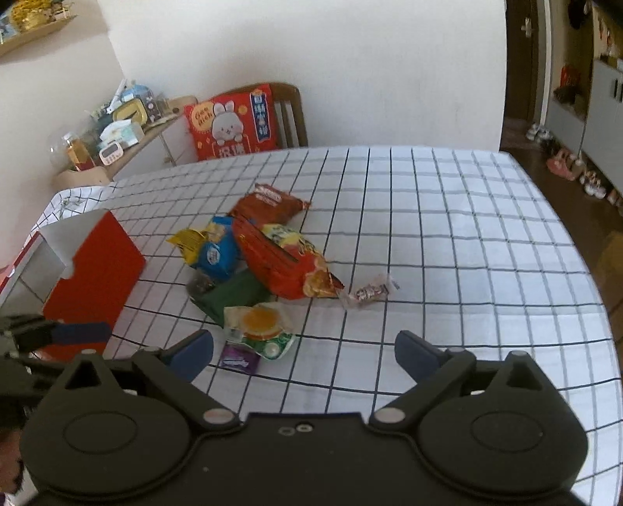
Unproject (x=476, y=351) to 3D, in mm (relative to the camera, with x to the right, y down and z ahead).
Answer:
(153, 76, 221)

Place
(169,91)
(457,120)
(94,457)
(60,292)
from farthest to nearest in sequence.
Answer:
(169,91), (457,120), (60,292), (94,457)

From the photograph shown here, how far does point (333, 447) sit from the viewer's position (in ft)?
0.159

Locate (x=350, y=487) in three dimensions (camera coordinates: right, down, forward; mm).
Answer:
(7, 37, 38)

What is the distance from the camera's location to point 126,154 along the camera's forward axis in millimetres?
761

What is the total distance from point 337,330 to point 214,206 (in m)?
0.303

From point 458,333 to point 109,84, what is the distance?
57.80 inches

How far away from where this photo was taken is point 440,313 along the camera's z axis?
25.5cm

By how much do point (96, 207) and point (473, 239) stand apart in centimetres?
81.4

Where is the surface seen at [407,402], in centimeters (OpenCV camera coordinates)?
(2.4, 3.2, 6.1)

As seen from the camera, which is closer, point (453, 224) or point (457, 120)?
point (453, 224)

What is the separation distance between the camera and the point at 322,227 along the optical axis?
14.46 inches

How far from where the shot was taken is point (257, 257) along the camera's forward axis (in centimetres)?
26.3

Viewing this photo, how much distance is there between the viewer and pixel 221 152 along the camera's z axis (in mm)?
1027

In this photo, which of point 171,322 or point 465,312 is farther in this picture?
point 171,322

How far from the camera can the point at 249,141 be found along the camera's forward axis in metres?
1.004

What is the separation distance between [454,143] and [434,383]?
1.224 meters

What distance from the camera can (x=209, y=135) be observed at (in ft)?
3.255

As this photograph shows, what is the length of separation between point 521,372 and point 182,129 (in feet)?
3.945

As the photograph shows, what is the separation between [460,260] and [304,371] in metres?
0.204

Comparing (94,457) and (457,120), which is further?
(457,120)

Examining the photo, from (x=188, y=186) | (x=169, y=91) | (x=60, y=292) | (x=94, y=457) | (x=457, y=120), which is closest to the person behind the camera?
(x=94, y=457)

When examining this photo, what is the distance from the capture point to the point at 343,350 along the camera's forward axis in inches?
9.97
